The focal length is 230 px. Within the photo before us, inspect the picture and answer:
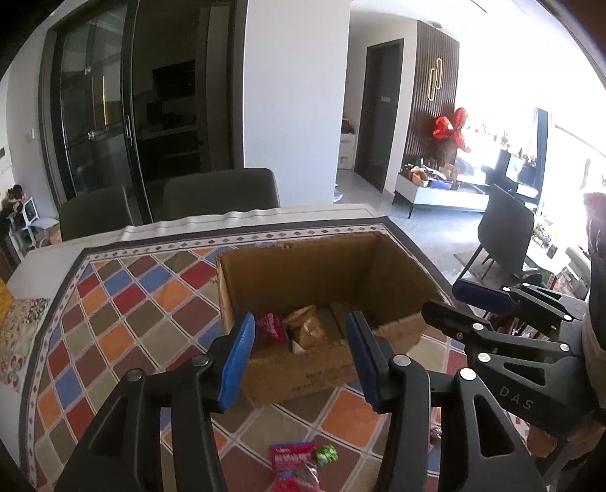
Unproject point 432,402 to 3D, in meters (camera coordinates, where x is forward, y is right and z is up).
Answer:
(0.061, 0.047, -0.051)

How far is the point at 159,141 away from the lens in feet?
8.308

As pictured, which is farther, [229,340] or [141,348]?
[141,348]

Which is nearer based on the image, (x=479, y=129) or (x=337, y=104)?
(x=337, y=104)

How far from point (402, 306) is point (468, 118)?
312.9cm

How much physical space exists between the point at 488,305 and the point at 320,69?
142.8 cm

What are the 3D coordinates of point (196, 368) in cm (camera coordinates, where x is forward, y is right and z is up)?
(7.0, -3.7, -3.9)

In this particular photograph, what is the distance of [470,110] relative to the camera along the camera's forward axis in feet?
6.166

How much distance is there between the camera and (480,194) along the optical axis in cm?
232.4

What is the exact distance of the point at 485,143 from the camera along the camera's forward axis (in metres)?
2.167

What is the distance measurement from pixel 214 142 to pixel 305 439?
62.96 inches

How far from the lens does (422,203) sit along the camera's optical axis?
2203 millimetres

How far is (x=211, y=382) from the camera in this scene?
0.219ft

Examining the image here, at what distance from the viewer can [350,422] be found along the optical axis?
0.802 feet

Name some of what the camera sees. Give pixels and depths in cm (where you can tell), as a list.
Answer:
- red packet (294, 460)
- green lollipop (327, 453): 19.5 cm
- tan packet (305, 327): 31.7 cm
- open cardboard box (299, 273): 32.1 cm

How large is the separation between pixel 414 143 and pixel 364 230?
2.243 meters

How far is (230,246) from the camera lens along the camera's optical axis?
0.537 meters

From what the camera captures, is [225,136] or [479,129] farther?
[479,129]
